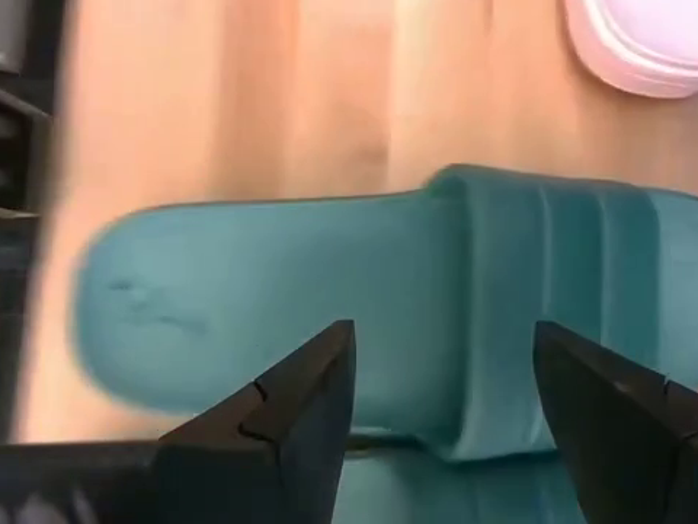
- If one person said the pale pink slide at (658, 45) is left of the green slide at (477, 255) and another said the green slide at (477, 255) is left of the pale pink slide at (658, 45), which claim would be right, the first claim or the second claim?
- the second claim
- To move the green slide at (477, 255) away from the middle of the image, do I slide it left or right?
- right
